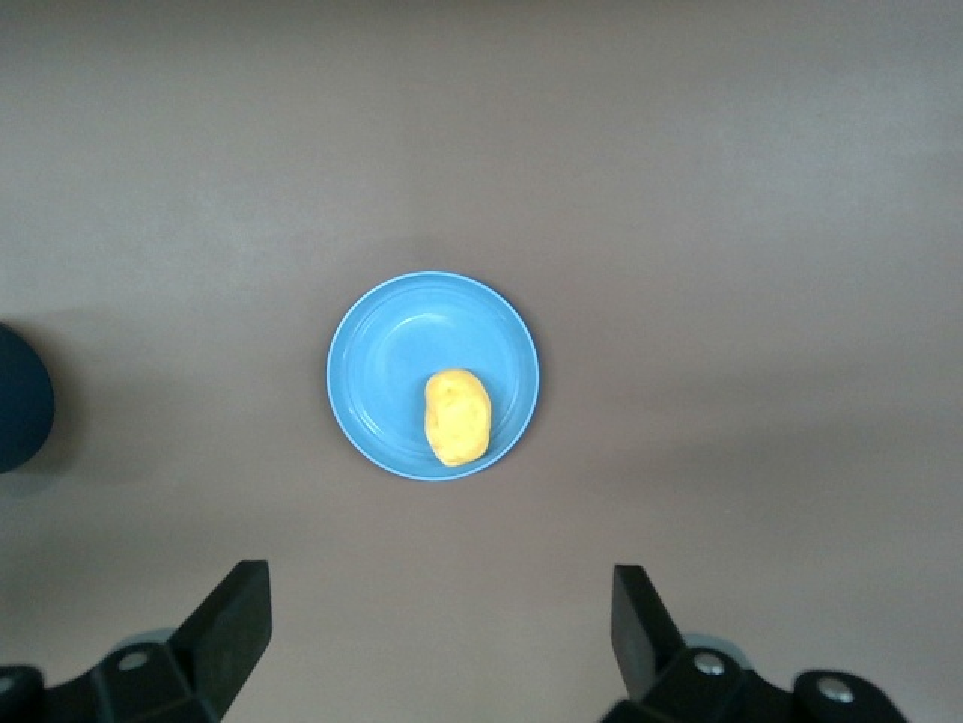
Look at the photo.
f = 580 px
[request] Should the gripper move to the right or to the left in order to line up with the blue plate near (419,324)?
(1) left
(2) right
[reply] 1
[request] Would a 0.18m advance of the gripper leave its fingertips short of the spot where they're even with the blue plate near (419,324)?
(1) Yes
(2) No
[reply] 1
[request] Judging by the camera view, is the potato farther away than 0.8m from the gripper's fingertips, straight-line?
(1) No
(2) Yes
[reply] 1
